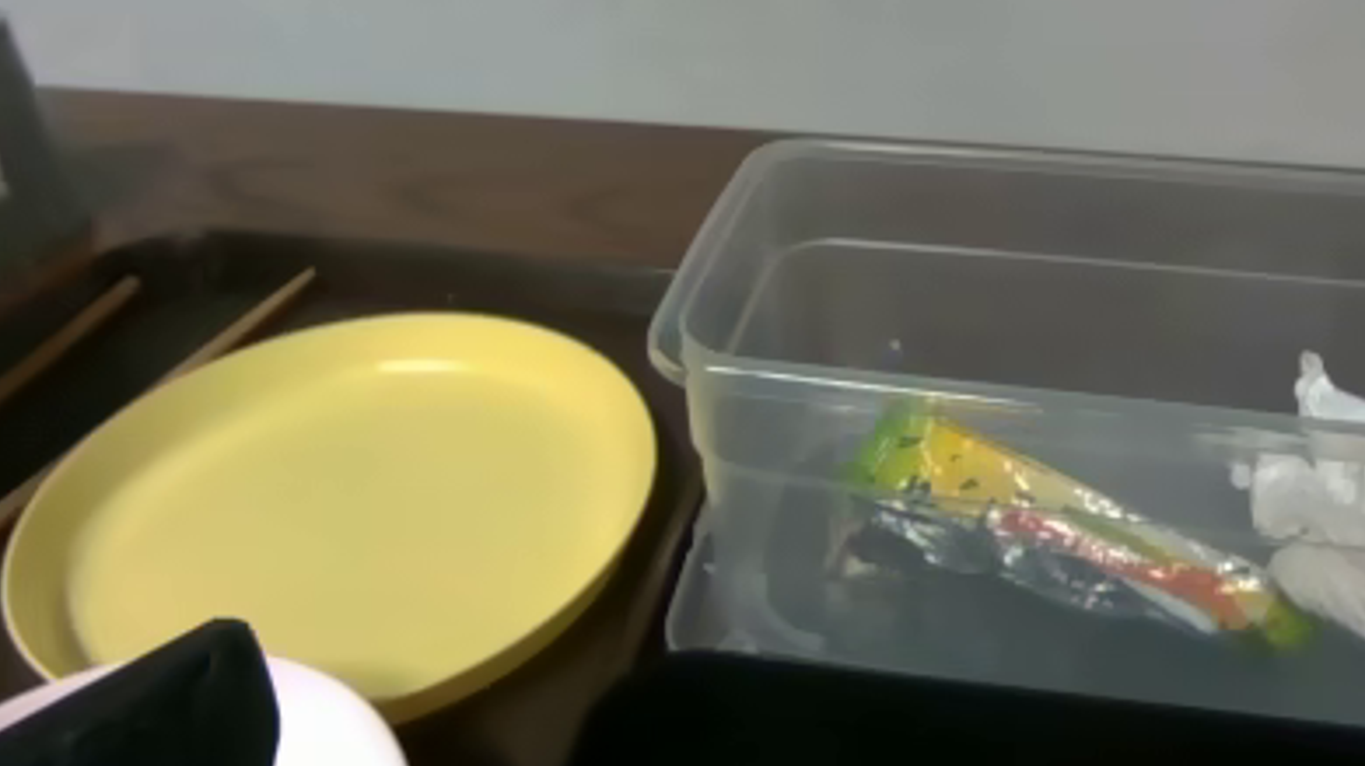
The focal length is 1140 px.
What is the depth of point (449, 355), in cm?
41.6
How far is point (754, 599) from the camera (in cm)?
31.1
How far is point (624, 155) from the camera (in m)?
0.602
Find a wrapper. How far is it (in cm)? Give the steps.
Location: (978, 501)
Endpoints: (861, 452), (1246, 635)
Size in pixels = sqrt((1246 - 861)**2 + (635 - 452)**2) = 426 px
Real size ~ 10.6 cm
Distance = focal length * real size / size in pixels = 1140 * 10.6 / 426 = 28.4 cm
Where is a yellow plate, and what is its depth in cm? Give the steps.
Location: (372, 494)
Endpoints: (54, 472), (627, 537)
Size in pixels = sqrt((627 - 54)**2 + (537 - 472)**2) = 577 px
Real size ~ 17.9 cm
Distance = focal length * real size / size in pixels = 1140 * 17.9 / 577 = 35.4 cm
